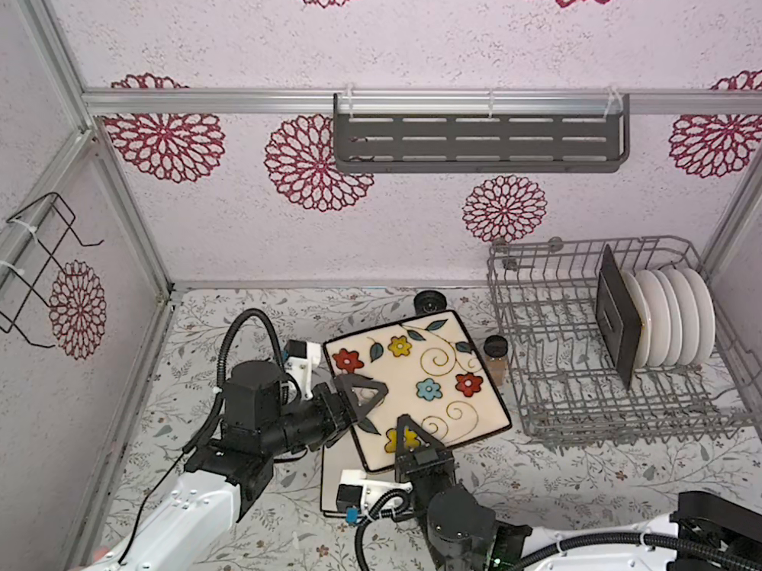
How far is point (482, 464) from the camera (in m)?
0.965
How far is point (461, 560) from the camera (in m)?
0.615
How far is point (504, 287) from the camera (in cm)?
123.1
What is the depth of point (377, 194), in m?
1.117
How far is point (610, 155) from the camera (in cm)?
95.3
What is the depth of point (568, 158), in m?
0.964
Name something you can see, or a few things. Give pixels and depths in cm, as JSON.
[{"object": "small amber spice jar", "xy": [496, 346], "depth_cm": 100.1}, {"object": "grey wire dish rack", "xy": [566, 386], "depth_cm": 106.2}, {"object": "salt grinder black lid", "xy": [426, 299], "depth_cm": 104.5}]
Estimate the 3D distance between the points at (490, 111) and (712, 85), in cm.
37.4
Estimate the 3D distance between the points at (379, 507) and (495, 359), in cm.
41.6
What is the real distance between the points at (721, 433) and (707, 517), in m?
0.593
